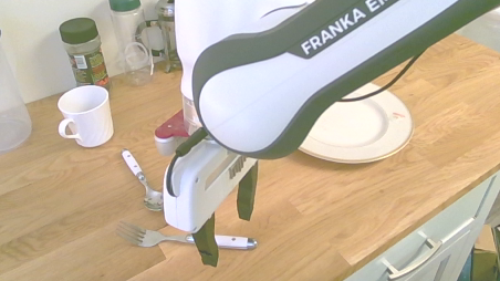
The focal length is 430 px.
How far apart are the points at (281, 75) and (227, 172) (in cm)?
21.9
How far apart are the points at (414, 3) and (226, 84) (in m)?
0.128
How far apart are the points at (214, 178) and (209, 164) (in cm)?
2.8
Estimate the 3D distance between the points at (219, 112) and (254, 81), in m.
0.036
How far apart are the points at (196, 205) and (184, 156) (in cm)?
5.3
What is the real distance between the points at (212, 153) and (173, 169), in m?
0.050
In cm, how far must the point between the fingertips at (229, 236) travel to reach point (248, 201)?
5.0
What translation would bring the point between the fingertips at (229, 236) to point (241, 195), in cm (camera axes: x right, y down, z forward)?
1.5, -5.0, 1.4
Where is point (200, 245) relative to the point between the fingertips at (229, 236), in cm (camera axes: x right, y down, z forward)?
-3.1, -0.5, -5.3
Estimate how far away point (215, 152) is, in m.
0.441
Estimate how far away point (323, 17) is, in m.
0.261
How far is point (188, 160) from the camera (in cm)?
42.3
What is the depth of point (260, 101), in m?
0.289
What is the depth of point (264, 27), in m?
0.318
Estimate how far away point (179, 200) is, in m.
0.420
